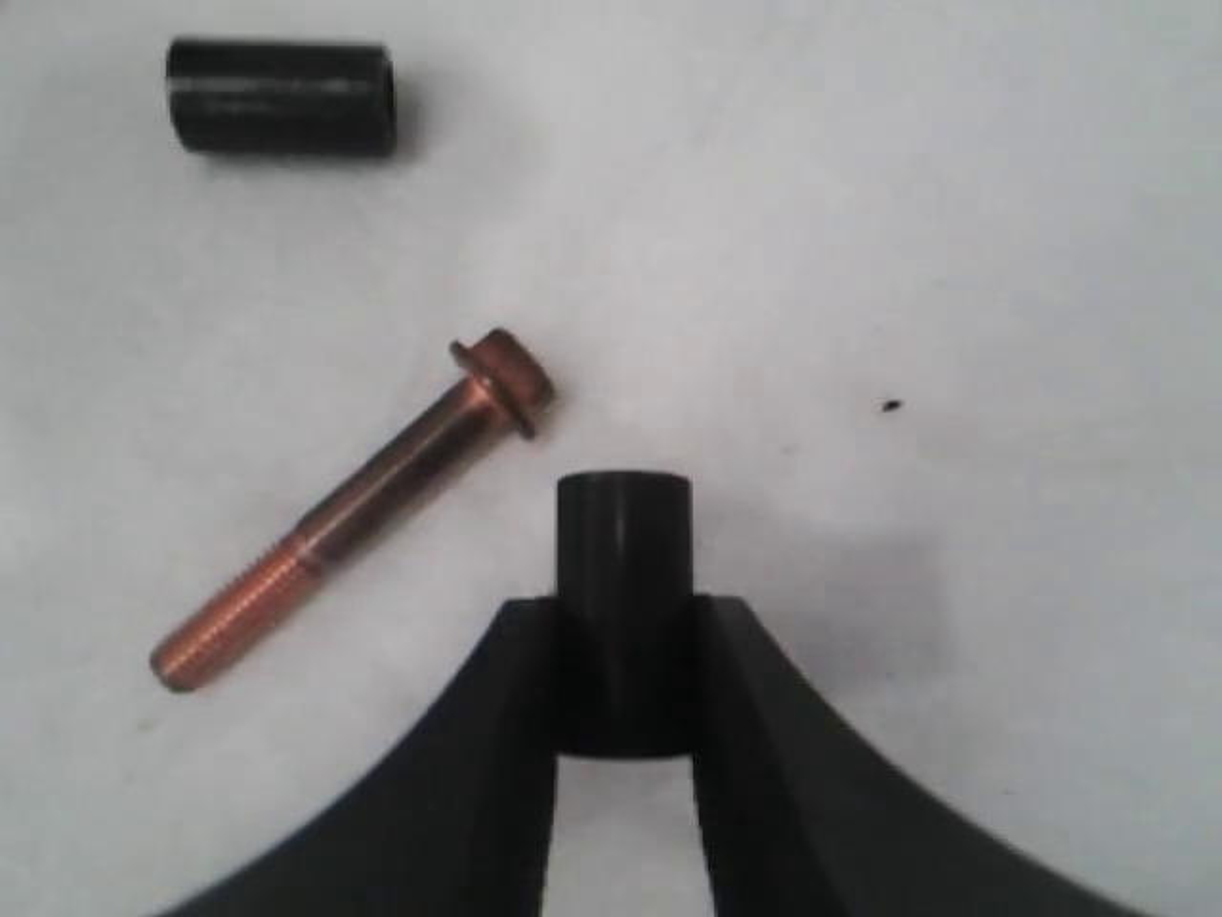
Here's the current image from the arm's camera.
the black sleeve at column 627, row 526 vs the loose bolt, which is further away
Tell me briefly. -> That would be the loose bolt.
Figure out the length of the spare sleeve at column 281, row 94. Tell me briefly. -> I'd say 0.033 meters.
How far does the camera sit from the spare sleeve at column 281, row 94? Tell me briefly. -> 0.148 meters or so.
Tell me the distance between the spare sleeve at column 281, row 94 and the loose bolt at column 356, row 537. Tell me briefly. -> Somewhere around 0.070 meters.
